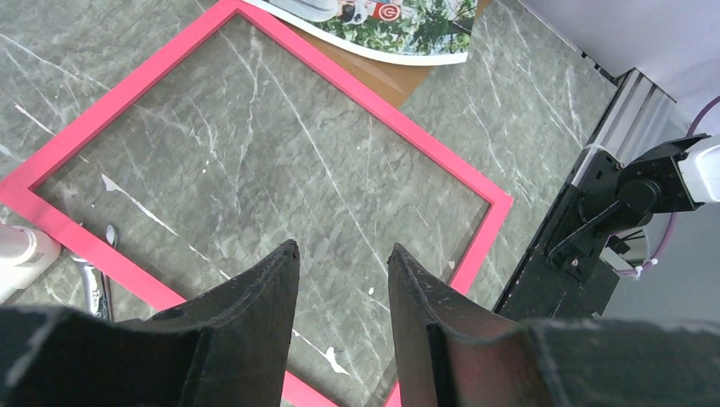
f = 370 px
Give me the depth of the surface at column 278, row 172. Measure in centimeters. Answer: 42.0 cm
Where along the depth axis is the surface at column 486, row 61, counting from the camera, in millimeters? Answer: 537 mm
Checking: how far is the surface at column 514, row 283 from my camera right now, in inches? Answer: 18.1 in
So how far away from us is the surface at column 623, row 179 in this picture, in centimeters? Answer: 42.0 cm
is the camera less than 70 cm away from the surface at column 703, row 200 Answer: yes
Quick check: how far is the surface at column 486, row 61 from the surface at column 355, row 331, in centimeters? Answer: 42.2 cm
